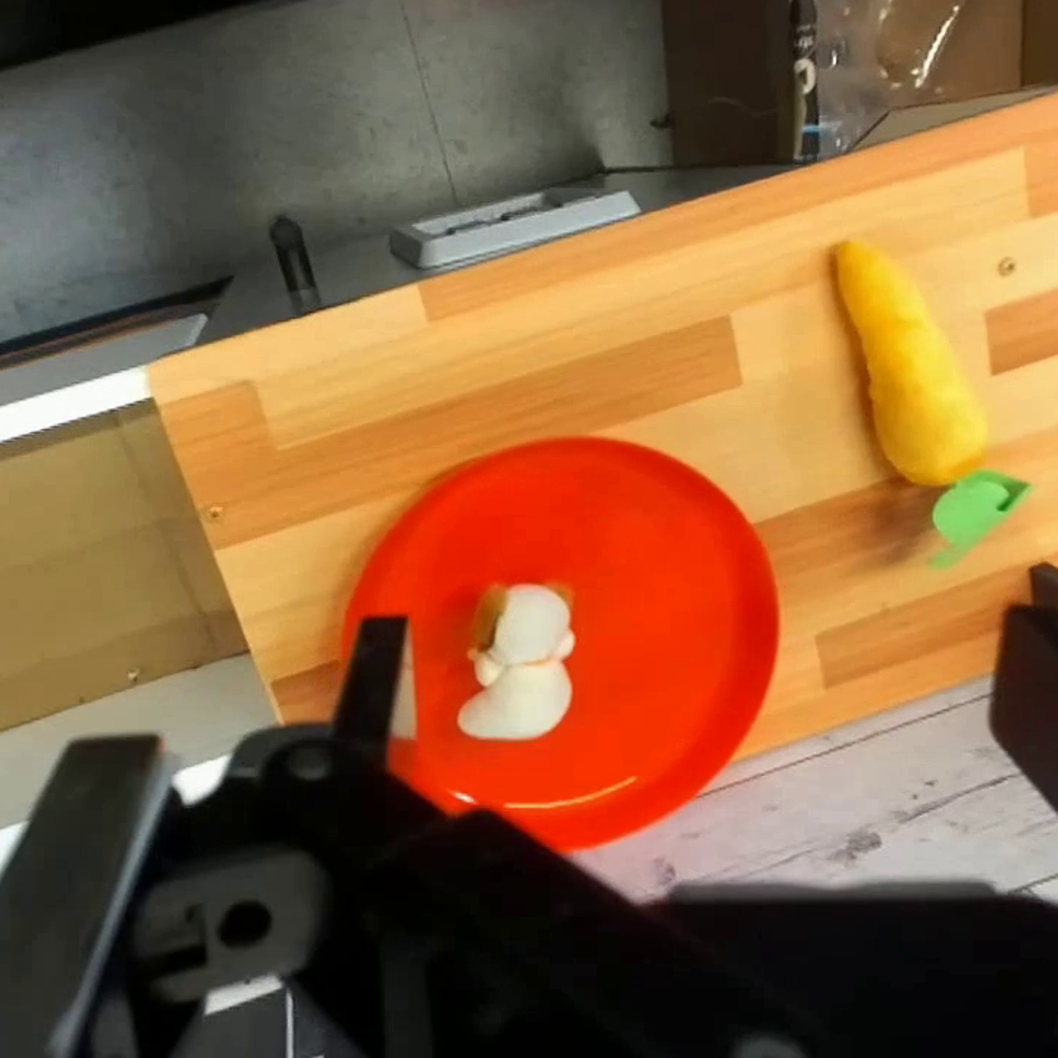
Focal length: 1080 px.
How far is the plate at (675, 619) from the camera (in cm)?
44.2
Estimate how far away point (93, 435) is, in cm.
48.6
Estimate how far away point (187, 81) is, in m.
0.880
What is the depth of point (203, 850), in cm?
10.2
